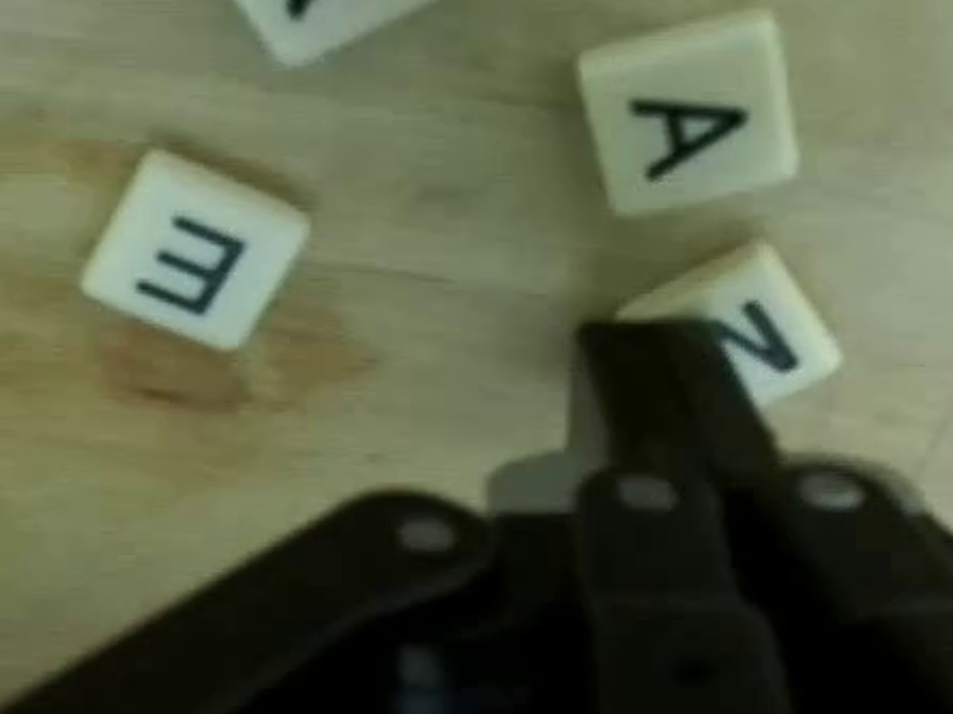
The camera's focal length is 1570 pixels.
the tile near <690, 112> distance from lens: 153 mm
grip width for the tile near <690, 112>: 19 mm
